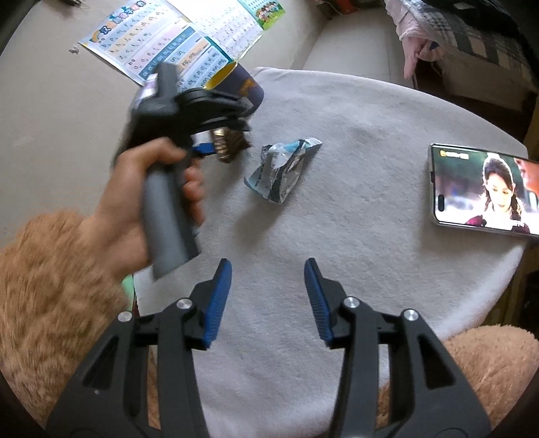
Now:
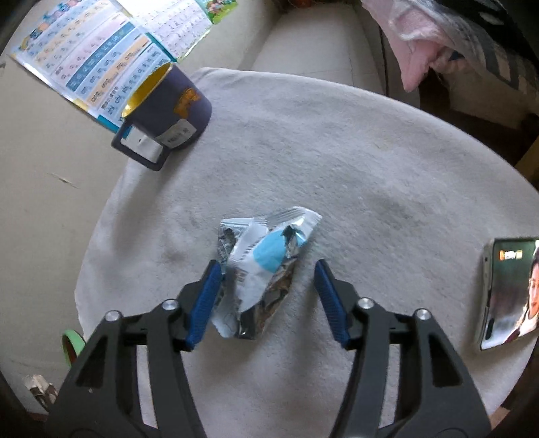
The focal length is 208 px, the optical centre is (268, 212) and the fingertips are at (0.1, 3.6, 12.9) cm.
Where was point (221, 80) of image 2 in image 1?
[271, 76]
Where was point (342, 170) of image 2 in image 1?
[337, 119]
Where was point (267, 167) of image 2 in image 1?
[296, 121]
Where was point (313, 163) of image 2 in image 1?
[322, 117]
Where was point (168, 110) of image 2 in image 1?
[236, 91]
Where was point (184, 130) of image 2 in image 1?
[245, 104]
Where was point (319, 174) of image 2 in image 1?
[324, 122]
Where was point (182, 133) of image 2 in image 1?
[243, 106]
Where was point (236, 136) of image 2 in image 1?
[280, 108]
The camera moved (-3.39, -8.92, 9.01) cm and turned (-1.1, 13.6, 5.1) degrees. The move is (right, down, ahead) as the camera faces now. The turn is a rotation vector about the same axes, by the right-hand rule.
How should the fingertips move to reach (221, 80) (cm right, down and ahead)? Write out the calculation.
Match in image 1: (271, 76)
Lens distortion: too large to triangulate
Depth ≈ 24.9 cm
Right of the camera ≈ -6.7 cm
Down from the camera ≈ -18.9 cm
From the fingertips = (right, down, depth) - fingertips = (-6.7, -18.9, 24.9) - (0.1, 3.6, 12.9) = (-6.8, -22.5, 12.0) cm
Is that point where the fingertips would close? no
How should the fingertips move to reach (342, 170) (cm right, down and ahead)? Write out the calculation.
Match in image 1: (337, 119)
Lens distortion: too large to triangulate
Depth ≈ 13.8 cm
Right of the camera ≈ 5.2 cm
Down from the camera ≈ -3.0 cm
From the fingertips = (right, down, depth) - fingertips = (5.2, -3.0, 13.8) - (0.1, 3.6, 12.9) = (5.1, -6.6, 0.9) cm
Is that point where the fingertips would close? no
